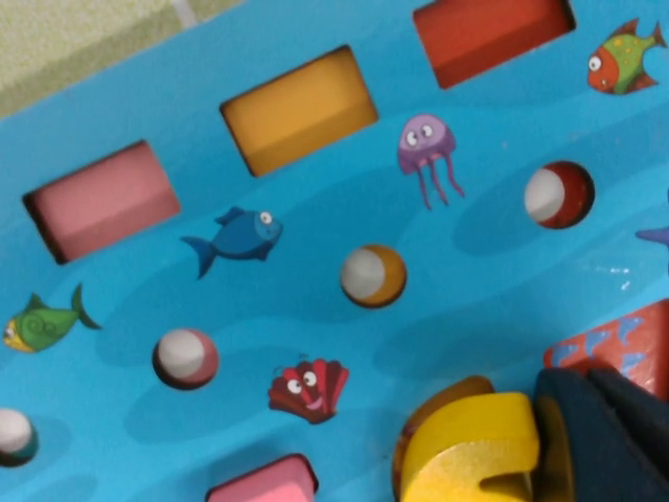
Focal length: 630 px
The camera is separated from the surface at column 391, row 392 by 11.9 centimeters.
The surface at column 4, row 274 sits 11.3 centimeters from the camera.
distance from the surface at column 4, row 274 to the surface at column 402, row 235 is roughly 7.1 centimeters
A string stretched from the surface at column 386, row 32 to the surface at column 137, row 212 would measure 5.3 centimeters.
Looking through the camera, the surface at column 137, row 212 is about 11.4 centimeters away.
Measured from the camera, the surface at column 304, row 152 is 11.2 centimeters away.
